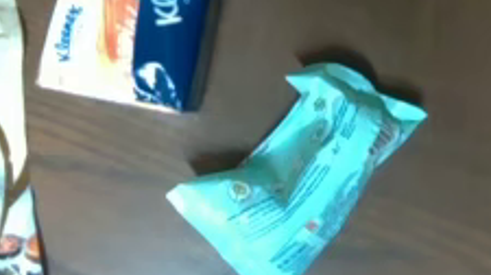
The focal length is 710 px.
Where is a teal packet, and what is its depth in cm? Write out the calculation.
Position in the image: (269, 210)
Edges: (220, 252), (378, 95)
Apparent size = sqrt((378 - 220)**2 + (252 - 95)**2) = 223 px
Physical size ~ 11.3 cm
Depth = focal length * physical size / apparent size = 710 * 11.3 / 223 = 36.0 cm
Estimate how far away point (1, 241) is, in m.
0.39
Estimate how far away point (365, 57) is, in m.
0.39
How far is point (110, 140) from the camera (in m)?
0.40
